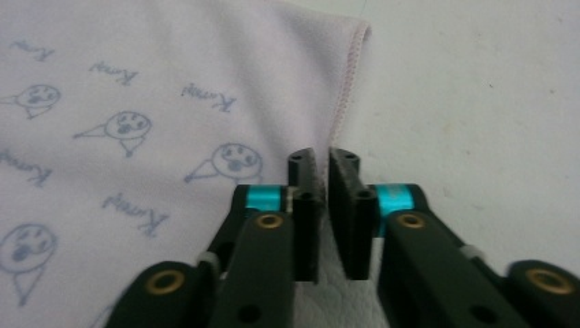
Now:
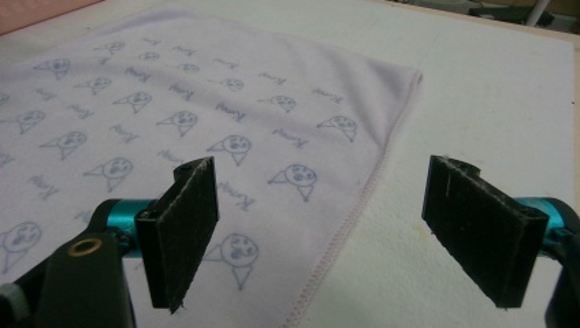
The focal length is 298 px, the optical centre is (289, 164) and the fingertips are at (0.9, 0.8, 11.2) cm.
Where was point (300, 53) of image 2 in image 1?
[167, 12]
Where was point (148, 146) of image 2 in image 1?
out of view
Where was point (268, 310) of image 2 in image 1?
out of view
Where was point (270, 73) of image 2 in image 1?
[110, 61]
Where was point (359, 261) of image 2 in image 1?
out of view
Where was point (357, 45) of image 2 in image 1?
out of view
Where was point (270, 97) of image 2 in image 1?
[105, 119]
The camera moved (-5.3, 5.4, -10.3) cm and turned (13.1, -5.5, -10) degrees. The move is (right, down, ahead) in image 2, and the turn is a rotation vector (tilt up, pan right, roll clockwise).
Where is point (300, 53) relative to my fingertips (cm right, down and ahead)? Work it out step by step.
In image 1: (167, 12)
Lens distortion: small
Without the rotation = (167, 12) rotated by (-13.1, 5.5, 10) degrees = (227, 79)
Disparity in x = 227 - 300 = -73 px
Pixels from centre = 227 - 289 = -62 px
Depth = (focal length * move right - pixels from centre * move ahead) / disparity = (298 * (-5.3) - (-62) * (-10.3)) / (-73) = (-1579.4 - 638.6) / (-73) = -2218 / (-73) = 30.4 cm
Right of the camera = (x - centre x) * depth / focal length = (300 - 289) * 30.4 / 298 = 1.1 cm
Down from the camera = (y - centre y) * depth / focal length = (53 - 164) * 30.4 / 298 = -11.3 cm
From the fingertips = (right, down, depth) - fingertips = (1.1, -11.3, 30.4) - (0.9, 0.8, 11.2) = (0.2, -12.1, 19.2) cm
Between the fingers? no
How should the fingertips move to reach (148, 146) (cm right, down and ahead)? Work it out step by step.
In image 1: out of view, so can't triangulate
Estimated depth ~ 21.3 cm
Right of the camera = (x - centre x) * depth / focal length = (148 - 289) * 21.3 / 298 = -10.1 cm
Down from the camera = (y - centre y) * depth / focal length = (146 - 164) * 21.3 / 298 = -1.3 cm
From the fingertips = (right, down, depth) - fingertips = (-10.1, -1.3, 21.3) - (0.9, 0.8, 11.2) = (-11.0, -2.1, 10.1) cm
Between the fingers? no
